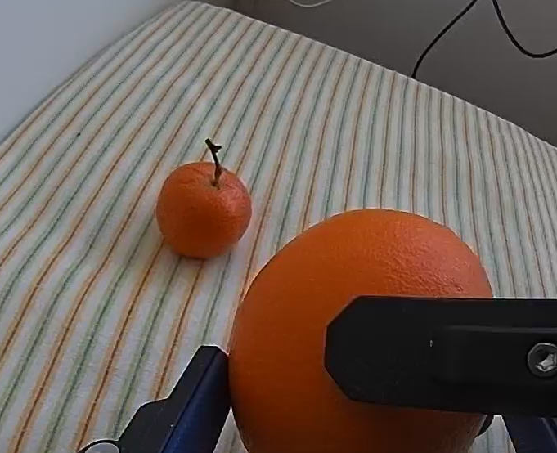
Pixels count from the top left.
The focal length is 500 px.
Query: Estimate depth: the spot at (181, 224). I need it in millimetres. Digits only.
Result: 183
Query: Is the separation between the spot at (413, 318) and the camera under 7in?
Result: Yep
